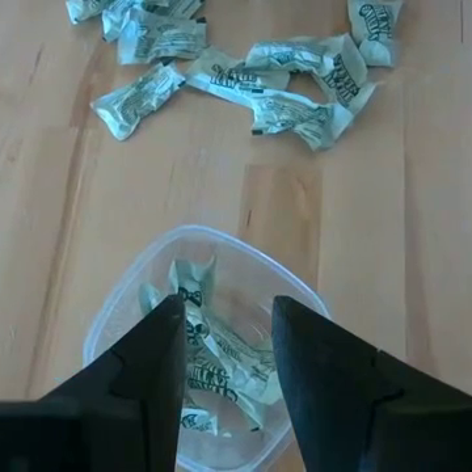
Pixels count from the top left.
Q1. Sliding the small pale packet seen at 287,112 straight sideways in the image until it meets the green-and-white Stevia packet seen at 156,37, which direction would it travel: right or left?
A1. left

Q2. If a flashlight at the small pale packet seen at 287,112 were aimed straight at the green-and-white Stevia packet seen at 156,37, which way across the photo would its beam point, left or right?
A2. left

